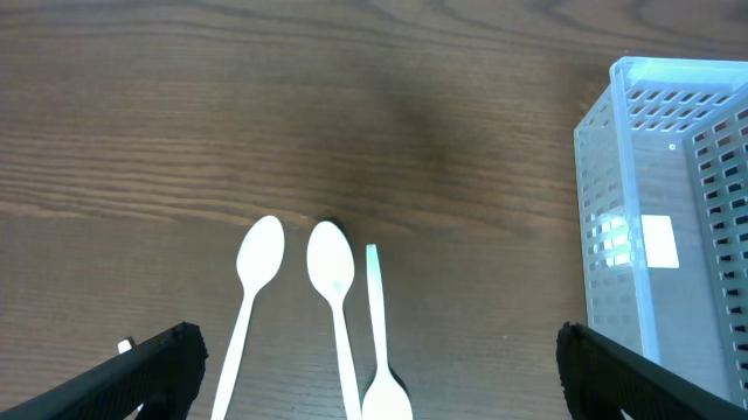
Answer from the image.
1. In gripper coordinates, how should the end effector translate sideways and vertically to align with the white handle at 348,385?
Move 2.1cm to the left and 17.9cm down.
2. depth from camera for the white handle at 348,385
About 29.4cm from the camera.
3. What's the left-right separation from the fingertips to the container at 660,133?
25.9cm to the right, more or less.
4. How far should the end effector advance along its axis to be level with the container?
Estimated 26.8cm.
